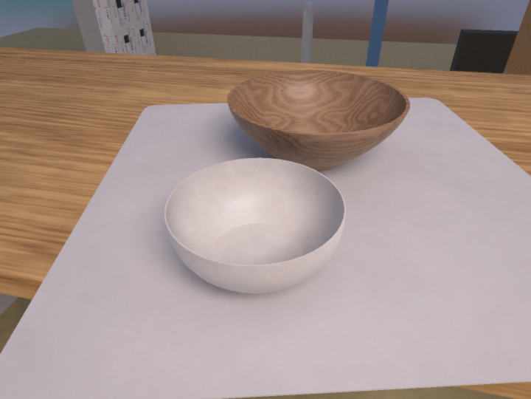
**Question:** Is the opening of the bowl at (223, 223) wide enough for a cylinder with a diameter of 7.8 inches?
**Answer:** no

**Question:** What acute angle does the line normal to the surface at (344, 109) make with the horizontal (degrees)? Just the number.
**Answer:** 41

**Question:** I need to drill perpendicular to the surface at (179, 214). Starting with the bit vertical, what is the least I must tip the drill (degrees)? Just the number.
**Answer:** 74

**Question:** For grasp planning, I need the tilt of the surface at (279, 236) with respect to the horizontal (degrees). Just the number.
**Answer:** 0

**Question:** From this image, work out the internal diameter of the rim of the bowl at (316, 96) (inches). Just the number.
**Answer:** 6.8

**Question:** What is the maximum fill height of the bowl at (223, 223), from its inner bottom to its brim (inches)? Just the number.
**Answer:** 1.9

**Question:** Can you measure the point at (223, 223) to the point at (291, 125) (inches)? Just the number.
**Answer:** 7.3

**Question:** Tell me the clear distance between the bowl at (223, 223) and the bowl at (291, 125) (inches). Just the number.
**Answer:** 0.8

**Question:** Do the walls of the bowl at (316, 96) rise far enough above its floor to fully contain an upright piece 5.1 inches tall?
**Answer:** no

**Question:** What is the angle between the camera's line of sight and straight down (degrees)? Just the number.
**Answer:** 55

